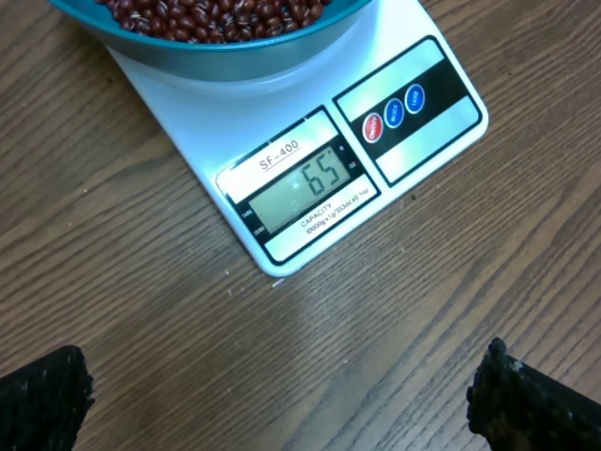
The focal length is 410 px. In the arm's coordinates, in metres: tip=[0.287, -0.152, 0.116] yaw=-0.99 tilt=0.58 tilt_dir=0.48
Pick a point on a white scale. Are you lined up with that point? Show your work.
White scale: pixel (308, 143)
Going straight down, the gripper lands at: (271, 316)
Gap right in the image ≈ 0.017 m
Gap up in the image ≈ 0.089 m
Image right, in the arm's axes = (cos(yaw), sin(yaw)) = (cos(-0.99), sin(-0.99)) = (0.549, -0.836)
Image up, in the arm's axes = (-sin(yaw), cos(yaw)) = (0.836, 0.549)
Move = gap right × image right + gap up × image up = 0.017 × (0.549, -0.836) + 0.089 × (0.836, 0.549) = (0.084, 0.035) m
New position = tip + move = (0.287, -0.152) + (0.084, 0.035) = (0.371, -0.117) m
Distance to move = √(0.084² + 0.035²) = 0.091 m
Lined up (within 0.02 m)? 0.091 ≥ 0.02, so no
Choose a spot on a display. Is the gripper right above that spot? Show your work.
Display: pixel (308, 183)
Going straight down, the gripper lands at: (271, 316)
Gap right in the image ≈ 0.017 m
Gap up in the image ≈ 0.069 m
Image right, in the arm's axes = (cos(yaw), sin(yaw)) = (cos(-0.99), sin(-0.99)) = (0.549, -0.836)
Image up, in the arm's axes = (-sin(yaw), cos(yaw)) = (0.836, 0.549)
Move = gap right × image right + gap up × image up = 0.017 × (0.549, -0.836) + 0.069 × (0.836, 0.549) = (0.067, 0.024) m
New position = tip + move = (0.287, -0.152) + (0.067, 0.024) = (0.354, -0.128) m
Distance to move = √(0.067² + 0.024²) = 0.071 m
Lined up (within 0.02 m)? 0.071 ≥ 0.02, so no
